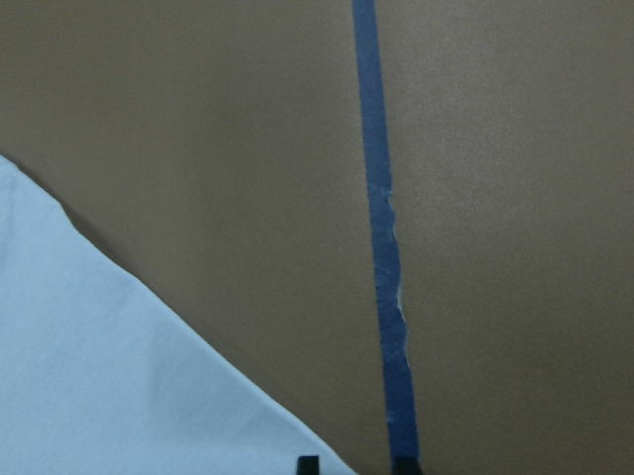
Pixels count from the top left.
What's the camera's distance to the point at <125, 53>?
(1) 363 mm
(2) 230 mm
2

Give me the range from the camera to the point at <155, 424>.
(1) 106 mm
(2) 178 mm
2

distance camera the point at <123, 276>
(1) 196 mm
(2) 413 mm
1

